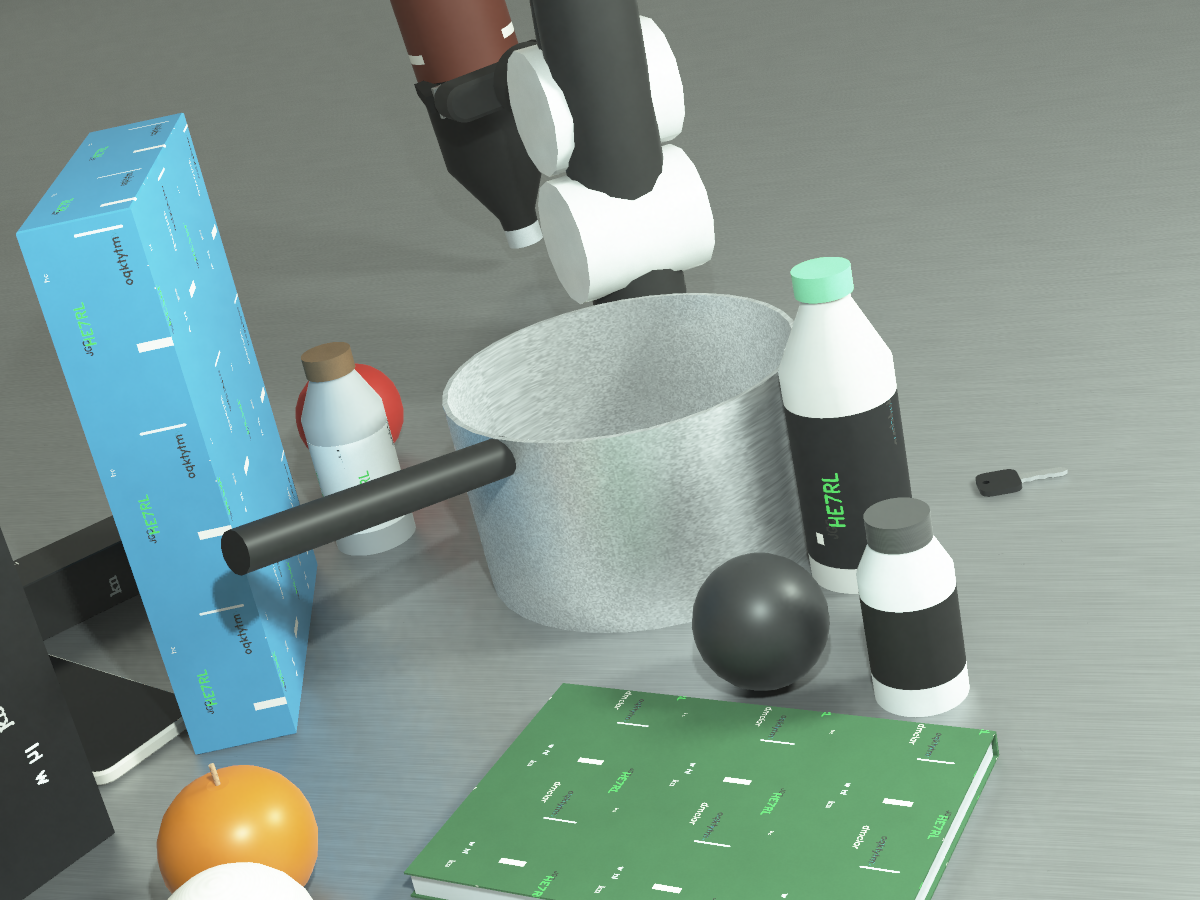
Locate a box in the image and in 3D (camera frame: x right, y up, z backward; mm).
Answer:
[175,420], at (-201, 14, -852)

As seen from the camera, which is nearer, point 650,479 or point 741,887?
point 741,887

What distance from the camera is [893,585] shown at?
80.6cm

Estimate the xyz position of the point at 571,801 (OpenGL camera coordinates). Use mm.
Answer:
(-13, -157, -802)

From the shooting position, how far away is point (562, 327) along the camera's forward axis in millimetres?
1079

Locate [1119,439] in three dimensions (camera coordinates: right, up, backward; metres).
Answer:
(0.302, 0.006, -1.043)

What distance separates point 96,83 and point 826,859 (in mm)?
2353

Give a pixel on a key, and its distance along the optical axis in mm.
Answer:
(1011, 480), 1016 mm

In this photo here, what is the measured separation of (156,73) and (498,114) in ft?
4.878

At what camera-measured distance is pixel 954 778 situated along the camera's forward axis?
76.3 centimetres

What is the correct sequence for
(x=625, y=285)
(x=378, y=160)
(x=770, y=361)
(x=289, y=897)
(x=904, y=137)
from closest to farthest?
(x=289, y=897)
(x=770, y=361)
(x=625, y=285)
(x=904, y=137)
(x=378, y=160)

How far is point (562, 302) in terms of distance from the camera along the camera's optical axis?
144.7 cm

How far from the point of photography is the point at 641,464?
0.909 metres

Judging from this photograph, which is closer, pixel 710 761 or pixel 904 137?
pixel 710 761

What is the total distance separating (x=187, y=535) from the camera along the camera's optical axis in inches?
34.48

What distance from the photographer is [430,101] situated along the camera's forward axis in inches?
53.63

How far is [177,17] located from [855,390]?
2623 millimetres

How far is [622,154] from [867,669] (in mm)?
445

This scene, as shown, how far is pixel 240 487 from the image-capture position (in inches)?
36.15
